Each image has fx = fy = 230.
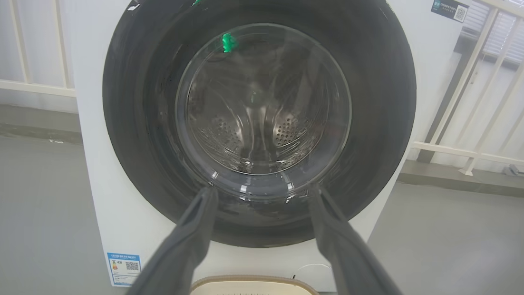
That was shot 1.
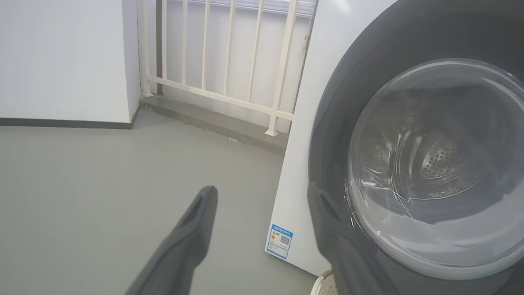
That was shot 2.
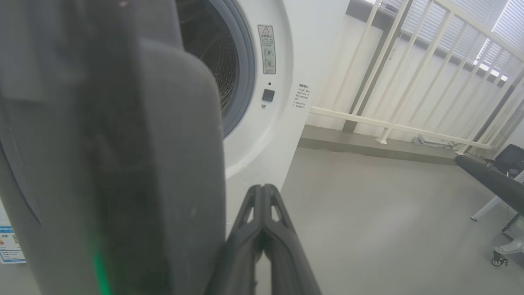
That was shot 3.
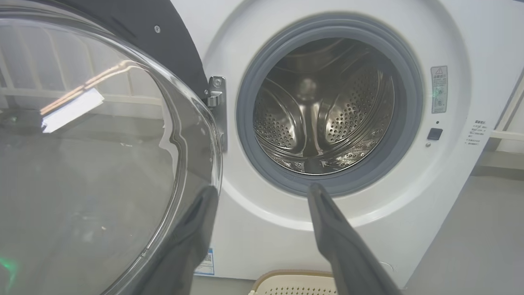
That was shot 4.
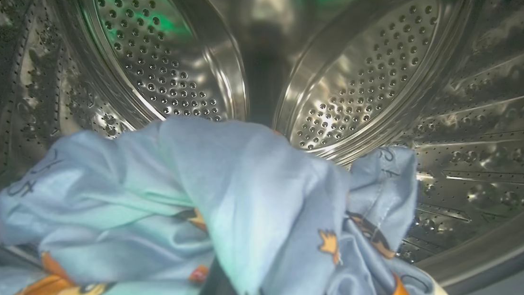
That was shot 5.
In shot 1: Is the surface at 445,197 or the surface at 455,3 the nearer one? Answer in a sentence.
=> That would be the surface at 455,3.
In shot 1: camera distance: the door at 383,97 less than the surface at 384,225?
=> Yes.
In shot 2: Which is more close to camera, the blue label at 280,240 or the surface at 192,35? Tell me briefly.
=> The blue label at 280,240, I think.
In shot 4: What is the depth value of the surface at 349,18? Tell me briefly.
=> Somewhere near 36.7 centimeters.
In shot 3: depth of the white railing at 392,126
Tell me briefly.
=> 176.6 centimeters, roughly.
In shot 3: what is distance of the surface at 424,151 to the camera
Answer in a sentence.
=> I'd estimate 189.8 centimeters.
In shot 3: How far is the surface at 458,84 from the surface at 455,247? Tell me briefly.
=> Straight line: 136.9 centimeters.
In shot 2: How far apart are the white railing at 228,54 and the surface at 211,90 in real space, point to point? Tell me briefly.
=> 31.2 centimeters or so.
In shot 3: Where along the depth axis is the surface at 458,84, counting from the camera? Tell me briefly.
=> Approximately 174.1 centimeters.
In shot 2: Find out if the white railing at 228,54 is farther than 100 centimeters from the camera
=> Yes.
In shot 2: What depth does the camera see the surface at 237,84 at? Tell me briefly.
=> Maybe 169.1 centimeters.
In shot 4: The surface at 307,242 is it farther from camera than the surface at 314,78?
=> No.
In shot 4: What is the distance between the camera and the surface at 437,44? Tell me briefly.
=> Roughly 36.8 centimeters.
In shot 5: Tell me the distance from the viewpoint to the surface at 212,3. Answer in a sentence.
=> It's 29.7 centimeters away.
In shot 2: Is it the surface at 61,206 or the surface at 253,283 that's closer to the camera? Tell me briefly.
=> the surface at 253,283
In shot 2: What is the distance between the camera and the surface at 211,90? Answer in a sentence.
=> That's 180.8 centimeters.
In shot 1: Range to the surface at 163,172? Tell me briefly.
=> 40.3 centimeters or so.
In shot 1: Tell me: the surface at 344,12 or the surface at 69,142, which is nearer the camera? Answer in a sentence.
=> The surface at 344,12 is nearer the lens.
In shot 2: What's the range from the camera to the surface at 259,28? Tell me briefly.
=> 148.6 centimeters or so.
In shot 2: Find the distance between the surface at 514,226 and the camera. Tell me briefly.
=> Somewhere near 42.1 centimeters.
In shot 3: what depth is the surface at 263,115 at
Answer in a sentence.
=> It's about 49.6 centimeters away.
